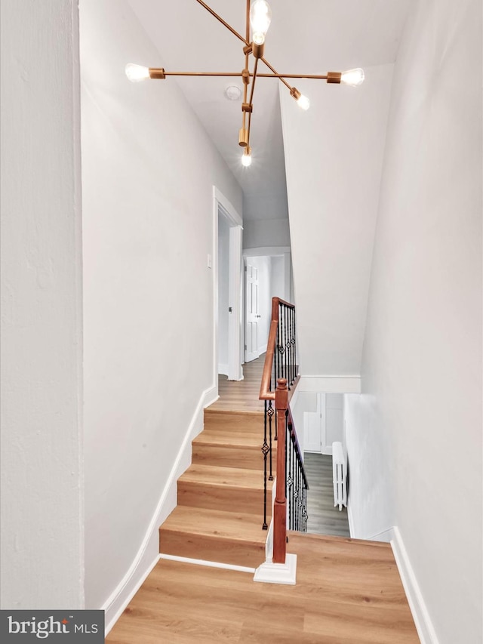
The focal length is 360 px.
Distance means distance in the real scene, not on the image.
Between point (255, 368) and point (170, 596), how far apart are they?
393 cm

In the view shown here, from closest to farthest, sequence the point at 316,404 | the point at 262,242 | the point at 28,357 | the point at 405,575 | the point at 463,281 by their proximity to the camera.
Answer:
the point at 28,357, the point at 463,281, the point at 405,575, the point at 262,242, the point at 316,404

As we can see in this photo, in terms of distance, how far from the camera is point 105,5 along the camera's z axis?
178cm

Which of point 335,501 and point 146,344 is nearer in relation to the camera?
point 146,344

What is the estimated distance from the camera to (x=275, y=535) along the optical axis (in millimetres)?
2127

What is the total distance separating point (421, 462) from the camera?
5.54 feet

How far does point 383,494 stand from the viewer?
269cm

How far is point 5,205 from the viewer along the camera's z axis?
407 millimetres

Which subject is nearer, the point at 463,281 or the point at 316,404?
the point at 463,281

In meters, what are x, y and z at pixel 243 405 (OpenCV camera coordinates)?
(0.02, 0.79, 3.40)

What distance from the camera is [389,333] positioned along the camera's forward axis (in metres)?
2.43

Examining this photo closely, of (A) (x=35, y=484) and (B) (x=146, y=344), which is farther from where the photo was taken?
(B) (x=146, y=344)

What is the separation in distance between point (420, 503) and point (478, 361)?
3.01 ft

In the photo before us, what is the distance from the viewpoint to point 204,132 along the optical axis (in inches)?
129

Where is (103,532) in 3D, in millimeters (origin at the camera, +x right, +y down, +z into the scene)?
(-676, 1028, 1753)

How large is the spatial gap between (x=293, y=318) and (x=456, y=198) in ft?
10.5

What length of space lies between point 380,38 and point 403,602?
3.17 metres

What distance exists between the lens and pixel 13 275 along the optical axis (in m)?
0.42

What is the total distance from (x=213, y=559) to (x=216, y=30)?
319 centimetres

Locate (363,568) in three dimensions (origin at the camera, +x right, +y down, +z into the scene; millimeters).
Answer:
(712, 1438, 2098)

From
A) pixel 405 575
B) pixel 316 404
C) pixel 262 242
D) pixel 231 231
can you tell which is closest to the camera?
pixel 405 575

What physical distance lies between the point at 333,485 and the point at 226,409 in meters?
4.62

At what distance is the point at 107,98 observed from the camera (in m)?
1.80
